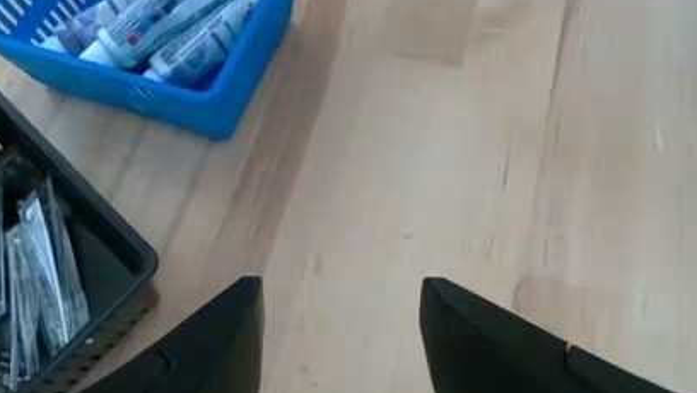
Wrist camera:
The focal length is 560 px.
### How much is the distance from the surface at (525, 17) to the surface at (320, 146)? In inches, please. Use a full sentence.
A straight line from the surface at (525, 17) to the surface at (320, 146) would be 5.3 inches long.

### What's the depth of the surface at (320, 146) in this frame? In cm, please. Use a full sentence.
From the viewpoint of this photo, the surface at (320, 146) is 28.3 centimetres away.

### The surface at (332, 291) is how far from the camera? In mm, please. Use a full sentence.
The z-distance from the camera to the surface at (332, 291) is 250 millimetres.

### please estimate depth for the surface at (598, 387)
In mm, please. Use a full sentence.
The camera is separated from the surface at (598, 387) by 65 millimetres.

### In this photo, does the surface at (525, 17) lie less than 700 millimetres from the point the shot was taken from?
Yep.

